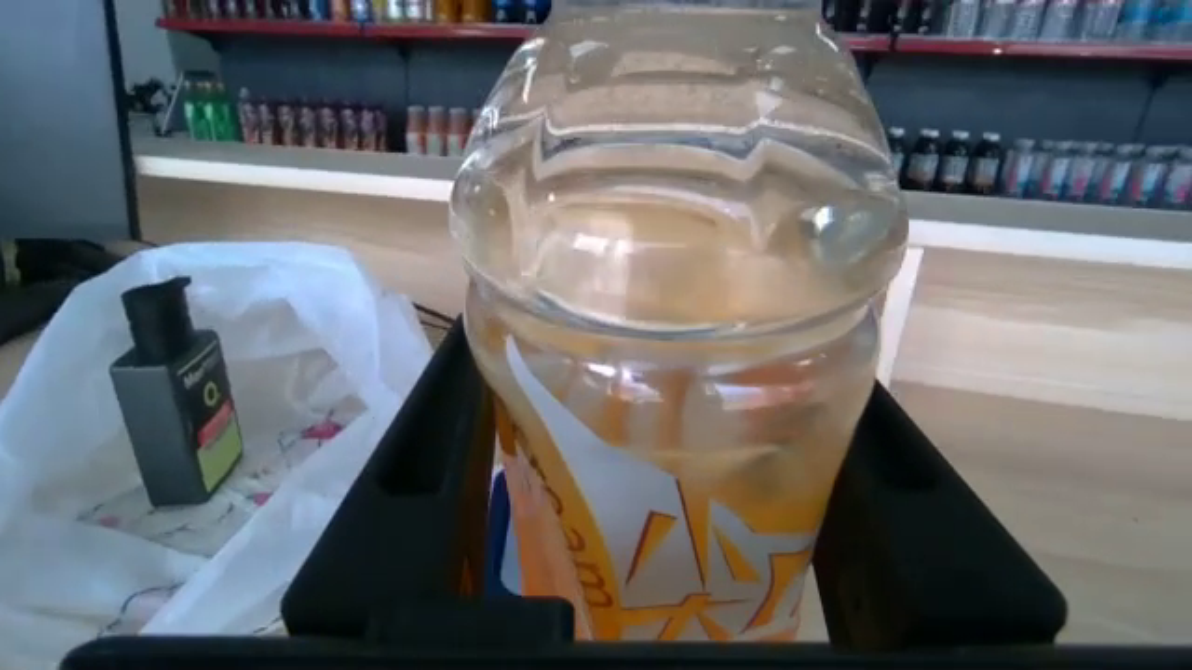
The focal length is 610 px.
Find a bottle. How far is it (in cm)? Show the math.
Location: (172, 384)
Opposite edges: (146, 285), (200, 501)
Size in the image = sqrt((200 - 146)^2 + (501 - 285)^2) = 223 px
True size: about 13.7 cm
Depth = focal length * true size / size in the image = 610 * 13.7 / 223 = 37.5 cm
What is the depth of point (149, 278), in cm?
43.5
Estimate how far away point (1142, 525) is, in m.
0.388
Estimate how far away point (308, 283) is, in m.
0.439
